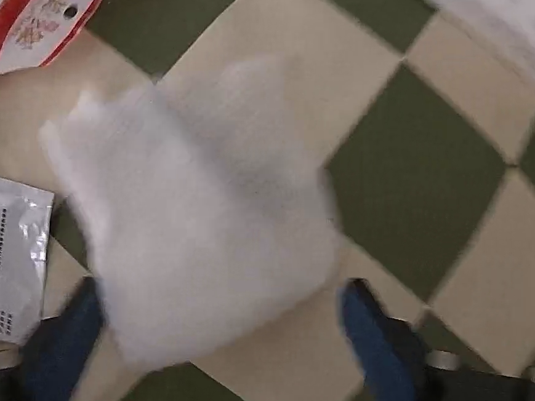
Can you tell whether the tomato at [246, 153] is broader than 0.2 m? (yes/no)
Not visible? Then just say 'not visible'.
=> not visible
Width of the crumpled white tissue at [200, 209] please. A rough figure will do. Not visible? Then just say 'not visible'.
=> About 0.09 m.
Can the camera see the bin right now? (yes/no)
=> No.
